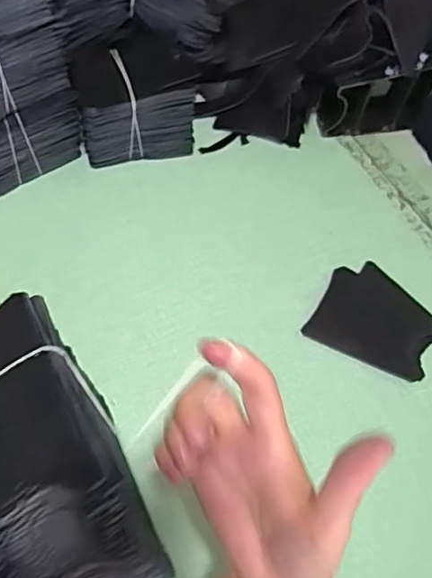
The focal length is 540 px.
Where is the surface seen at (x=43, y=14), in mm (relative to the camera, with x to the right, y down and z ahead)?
(-155, -242, 495)

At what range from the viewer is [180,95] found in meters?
0.601

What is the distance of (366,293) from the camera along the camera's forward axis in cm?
59.6

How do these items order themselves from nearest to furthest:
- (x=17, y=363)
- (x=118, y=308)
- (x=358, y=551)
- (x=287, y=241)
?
(x=17, y=363) → (x=358, y=551) → (x=118, y=308) → (x=287, y=241)

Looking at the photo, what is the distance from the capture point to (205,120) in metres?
0.699

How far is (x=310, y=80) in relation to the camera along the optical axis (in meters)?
0.657

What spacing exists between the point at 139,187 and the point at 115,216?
0.163 feet

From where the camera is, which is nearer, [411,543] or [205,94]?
[411,543]

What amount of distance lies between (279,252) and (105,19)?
0.326m

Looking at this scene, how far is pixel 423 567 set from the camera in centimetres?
46.3

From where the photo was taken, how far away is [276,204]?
25.49 inches

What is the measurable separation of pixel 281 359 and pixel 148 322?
138 mm

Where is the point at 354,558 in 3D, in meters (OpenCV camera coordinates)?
(0.117, 0.229, 0.455)

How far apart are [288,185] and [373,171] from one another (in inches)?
4.38

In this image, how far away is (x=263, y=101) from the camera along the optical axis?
0.663 meters

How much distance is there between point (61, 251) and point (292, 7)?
1.284ft

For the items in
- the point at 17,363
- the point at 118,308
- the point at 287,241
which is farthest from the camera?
the point at 287,241

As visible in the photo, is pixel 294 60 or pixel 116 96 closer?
pixel 116 96

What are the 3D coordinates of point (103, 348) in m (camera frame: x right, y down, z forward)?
(-0.112, 0.059, 0.527)

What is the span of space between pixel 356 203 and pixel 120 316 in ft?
1.017

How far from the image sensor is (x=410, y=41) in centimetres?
64.7

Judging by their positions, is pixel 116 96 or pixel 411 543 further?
pixel 116 96

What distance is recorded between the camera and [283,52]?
26.21 inches
